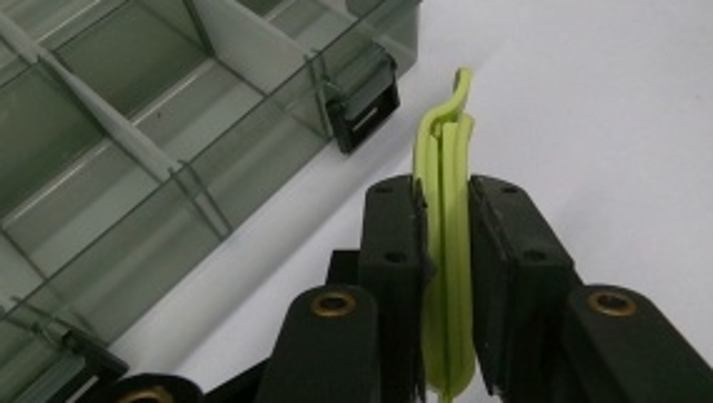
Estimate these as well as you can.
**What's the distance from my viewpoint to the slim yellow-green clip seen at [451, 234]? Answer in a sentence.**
In camera coordinates, the slim yellow-green clip seen at [451, 234] has a depth of 9cm.

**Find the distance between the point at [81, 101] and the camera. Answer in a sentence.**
The distance between the lens and the point at [81, 101] is 18cm.

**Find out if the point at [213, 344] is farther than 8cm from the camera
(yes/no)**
yes

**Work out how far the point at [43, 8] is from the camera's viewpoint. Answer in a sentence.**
Along the camera's viewing axis, the point at [43, 8] is 23cm out.

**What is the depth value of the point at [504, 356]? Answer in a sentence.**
From where the picture was taken, the point at [504, 356] is about 8cm away.

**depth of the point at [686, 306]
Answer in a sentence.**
The range from the camera to the point at [686, 306] is 15cm.

